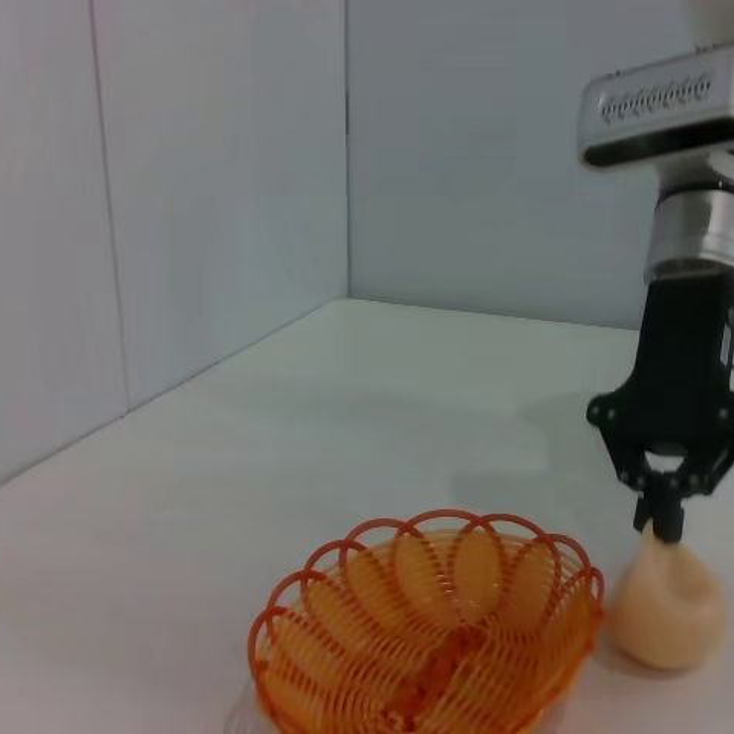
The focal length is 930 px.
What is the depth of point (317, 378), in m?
0.797
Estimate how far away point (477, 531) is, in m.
0.468
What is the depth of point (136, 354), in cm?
70.6
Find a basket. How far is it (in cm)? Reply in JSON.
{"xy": [427, 630], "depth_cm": 43.1}
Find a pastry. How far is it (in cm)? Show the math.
Location: (667, 609)
Edges: (633, 660), (700, 559)
Span in pixels = sqrt((700 - 633)**2 + (660 - 559)**2) = 121 px
Physical span ~ 5.8 cm
Depth = focal length * physical span / span in pixels = 930 * 5.8 / 121 = 44.6 cm
